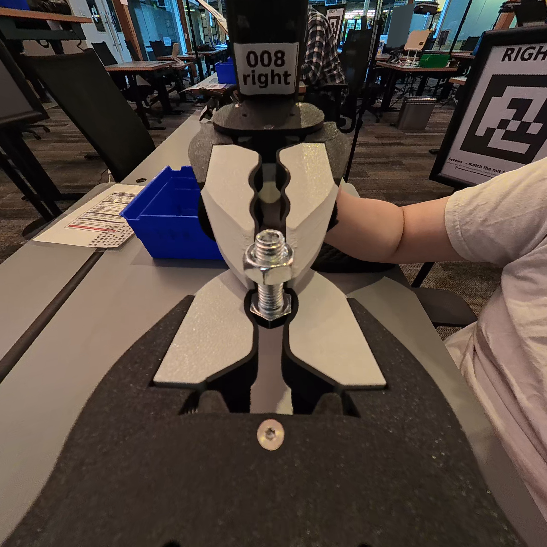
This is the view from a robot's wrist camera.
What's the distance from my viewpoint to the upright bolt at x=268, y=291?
Somewhere near 0.085 meters.
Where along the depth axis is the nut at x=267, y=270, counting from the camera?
That's 0.073 meters.
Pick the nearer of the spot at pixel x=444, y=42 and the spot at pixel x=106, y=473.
That would be the spot at pixel x=106, y=473.
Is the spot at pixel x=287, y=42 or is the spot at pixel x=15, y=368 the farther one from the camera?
The farther one is the spot at pixel x=15, y=368.
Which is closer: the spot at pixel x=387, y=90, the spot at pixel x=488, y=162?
I'd say the spot at pixel x=488, y=162.
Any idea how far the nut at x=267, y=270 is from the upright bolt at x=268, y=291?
approx 0.014 meters
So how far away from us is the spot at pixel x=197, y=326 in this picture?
Roughly 0.080 meters from the viewpoint.
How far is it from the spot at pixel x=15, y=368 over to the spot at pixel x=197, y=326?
Close to 0.388 meters.
